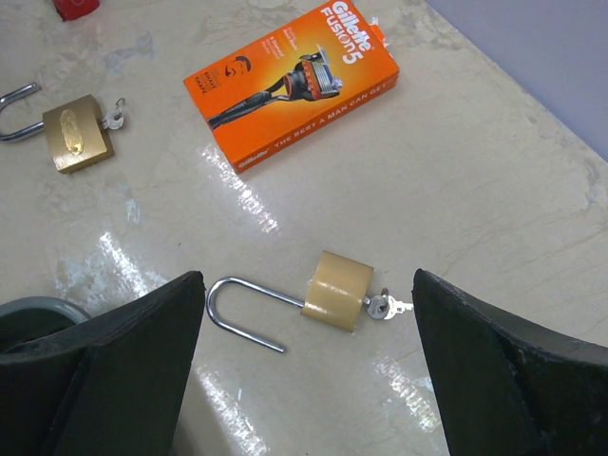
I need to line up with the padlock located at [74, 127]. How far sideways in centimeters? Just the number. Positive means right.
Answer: -22.2
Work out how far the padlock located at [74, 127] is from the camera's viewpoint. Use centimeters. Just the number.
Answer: 34.8
